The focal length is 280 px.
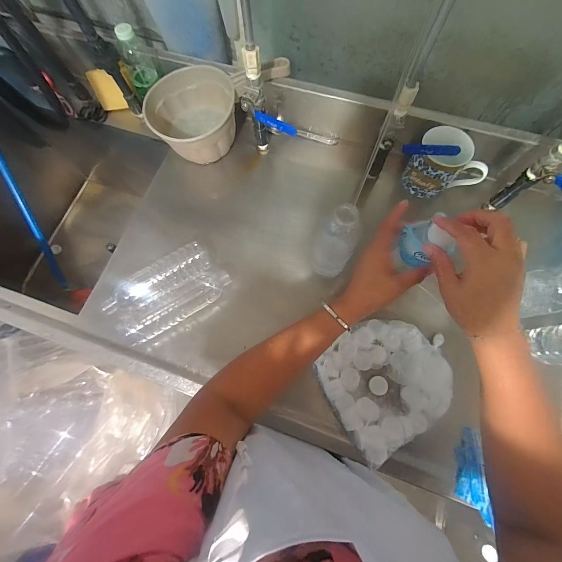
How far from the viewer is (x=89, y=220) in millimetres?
1086

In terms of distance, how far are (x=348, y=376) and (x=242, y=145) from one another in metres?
0.534

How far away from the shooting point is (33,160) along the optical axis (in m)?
0.872

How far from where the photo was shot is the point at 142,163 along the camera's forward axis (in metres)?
1.139

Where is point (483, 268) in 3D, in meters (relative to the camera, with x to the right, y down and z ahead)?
(0.195, -0.012, 0.268)

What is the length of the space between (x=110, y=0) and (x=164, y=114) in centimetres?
36.5

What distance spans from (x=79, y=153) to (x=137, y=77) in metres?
0.540

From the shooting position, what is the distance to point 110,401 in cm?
73.8

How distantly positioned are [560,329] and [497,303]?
0.926 ft

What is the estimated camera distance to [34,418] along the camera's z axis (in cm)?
80.0

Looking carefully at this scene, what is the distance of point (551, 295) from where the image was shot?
368 mm

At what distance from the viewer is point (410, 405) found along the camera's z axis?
462 mm

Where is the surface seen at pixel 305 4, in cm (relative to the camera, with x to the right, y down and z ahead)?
(4.5, -50.6, 50.8)

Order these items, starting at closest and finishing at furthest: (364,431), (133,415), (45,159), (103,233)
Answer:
(364,431) → (133,415) → (45,159) → (103,233)

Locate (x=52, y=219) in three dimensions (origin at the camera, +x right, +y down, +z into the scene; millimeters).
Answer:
(-830, -225, 1010)

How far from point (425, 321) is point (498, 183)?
13.02 inches

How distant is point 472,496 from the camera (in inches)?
16.57

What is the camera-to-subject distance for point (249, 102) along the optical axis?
488mm

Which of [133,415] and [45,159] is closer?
[133,415]

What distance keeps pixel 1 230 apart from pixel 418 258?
118.2 centimetres

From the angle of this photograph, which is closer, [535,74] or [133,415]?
[535,74]

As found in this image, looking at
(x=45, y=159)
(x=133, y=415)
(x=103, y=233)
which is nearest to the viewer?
(x=133, y=415)

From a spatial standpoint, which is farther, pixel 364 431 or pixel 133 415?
pixel 133 415
